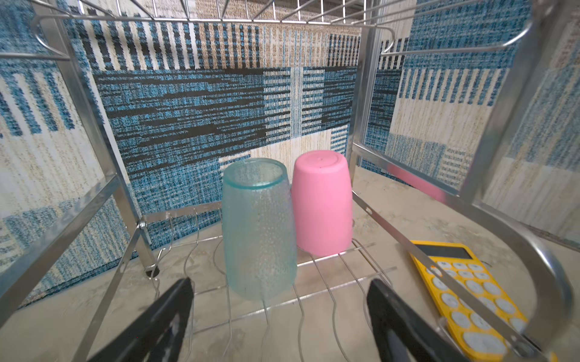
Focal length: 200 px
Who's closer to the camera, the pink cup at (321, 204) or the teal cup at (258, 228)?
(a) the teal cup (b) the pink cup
(a) the teal cup

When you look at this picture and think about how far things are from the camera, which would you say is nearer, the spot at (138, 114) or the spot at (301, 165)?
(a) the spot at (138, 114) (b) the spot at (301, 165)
(b) the spot at (301, 165)

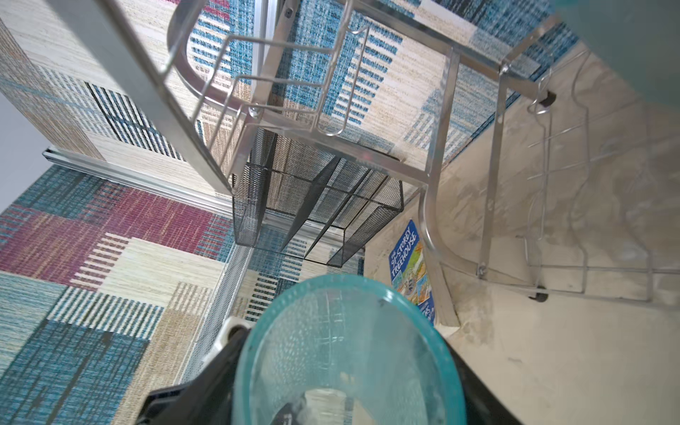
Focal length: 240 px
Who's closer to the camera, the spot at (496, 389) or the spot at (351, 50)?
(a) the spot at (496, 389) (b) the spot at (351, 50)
(a) the spot at (496, 389)

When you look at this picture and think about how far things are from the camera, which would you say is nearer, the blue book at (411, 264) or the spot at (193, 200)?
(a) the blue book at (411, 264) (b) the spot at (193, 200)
(a) the blue book at (411, 264)

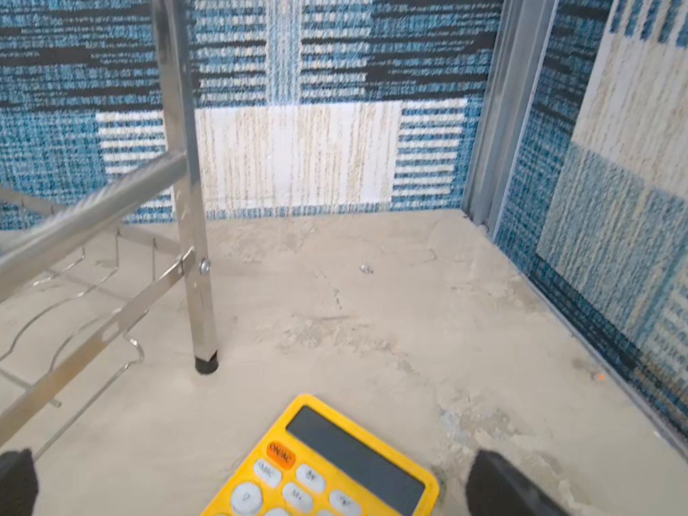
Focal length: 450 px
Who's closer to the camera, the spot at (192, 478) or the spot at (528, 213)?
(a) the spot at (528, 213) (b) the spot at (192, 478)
(b) the spot at (192, 478)

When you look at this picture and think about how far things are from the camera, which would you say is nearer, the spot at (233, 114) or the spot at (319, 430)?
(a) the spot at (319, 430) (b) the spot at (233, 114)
(a) the spot at (319, 430)

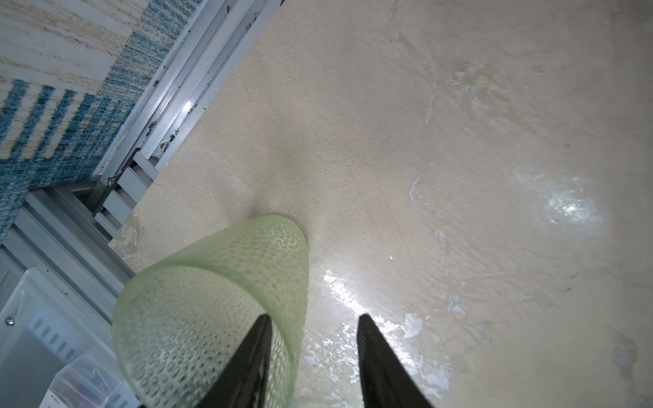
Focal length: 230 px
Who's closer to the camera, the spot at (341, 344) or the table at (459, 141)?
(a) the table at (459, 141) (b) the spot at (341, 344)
(a) the table at (459, 141)

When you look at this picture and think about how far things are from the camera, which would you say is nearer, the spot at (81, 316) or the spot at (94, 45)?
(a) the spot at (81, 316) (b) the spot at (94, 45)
(b) the spot at (94, 45)

